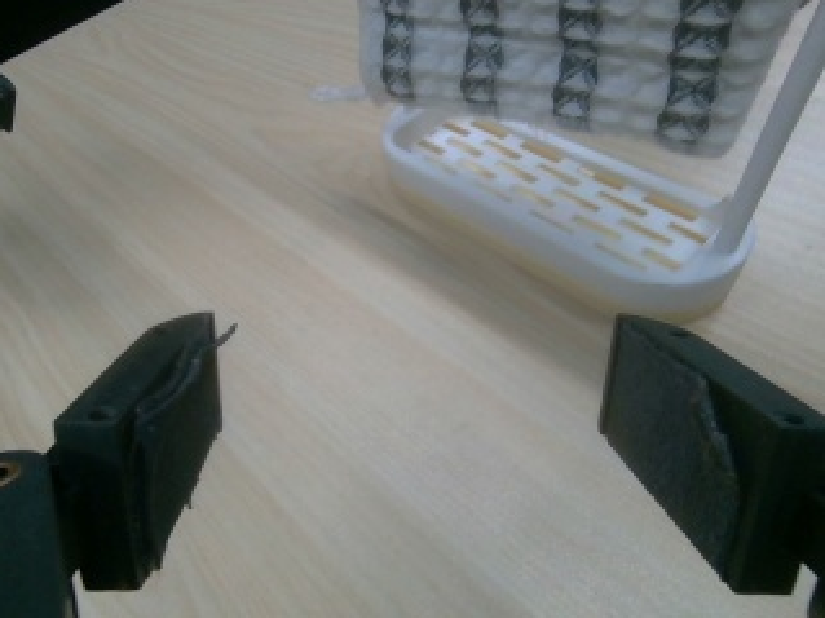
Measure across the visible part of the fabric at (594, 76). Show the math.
True span ≈ 13.4 cm
Endpoints: (363, 76), (764, 76)
Span in the image = 764 − 363 = 401 px
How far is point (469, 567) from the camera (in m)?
0.172
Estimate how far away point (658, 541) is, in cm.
16.7
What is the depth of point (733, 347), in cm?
20.0
